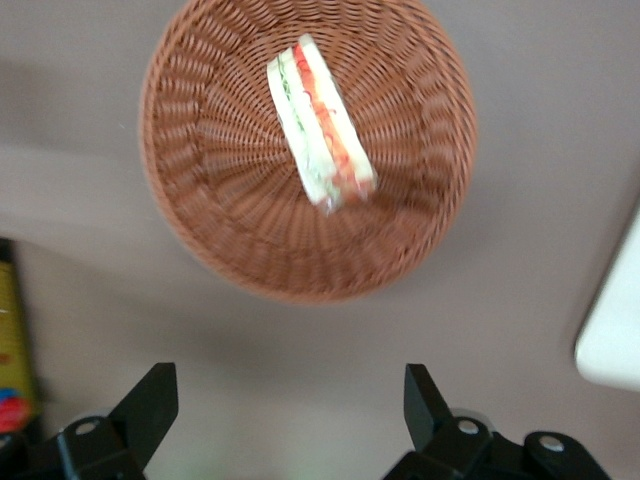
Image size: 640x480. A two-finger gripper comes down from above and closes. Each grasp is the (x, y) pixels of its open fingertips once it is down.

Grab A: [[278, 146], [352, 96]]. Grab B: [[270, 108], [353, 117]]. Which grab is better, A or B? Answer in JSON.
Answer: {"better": "A", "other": "slips"}

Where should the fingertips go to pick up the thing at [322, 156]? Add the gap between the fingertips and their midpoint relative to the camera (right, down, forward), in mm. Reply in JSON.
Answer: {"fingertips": [[274, 140], [357, 97]], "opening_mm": 71, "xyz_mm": [-6, -96, 297]}

